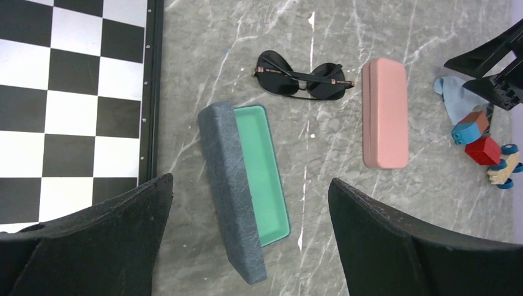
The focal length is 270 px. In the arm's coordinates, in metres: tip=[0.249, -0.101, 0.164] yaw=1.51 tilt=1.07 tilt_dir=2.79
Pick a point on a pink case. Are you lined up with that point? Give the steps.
Pink case: at (383, 73)
Spot straight below the gripper: (187, 178)
Gap right in the image: about 0.265 m
Gap up in the image: about 0.155 m
Image right, in the arm's axes = (cos(yaw), sin(yaw)) = (cos(1.51), sin(1.51)) = (0.061, 0.998)
Image up, in the arm's axes = (-sin(yaw), cos(yaw)) = (-0.998, 0.061)
Move = gap right * image right + gap up * image up = 0.265 * (0.061, 0.998) + 0.155 * (-0.998, 0.061) = (-0.139, 0.274) m
Goal = tip + move = (0.249, -0.101) + (-0.139, 0.274) = (0.110, 0.173) m
Length of the move = sqrt((-0.139)^2 + 0.274^2) = 0.307 m
Lined up (within 0.02 m)? 0.307 >= 0.02, so no
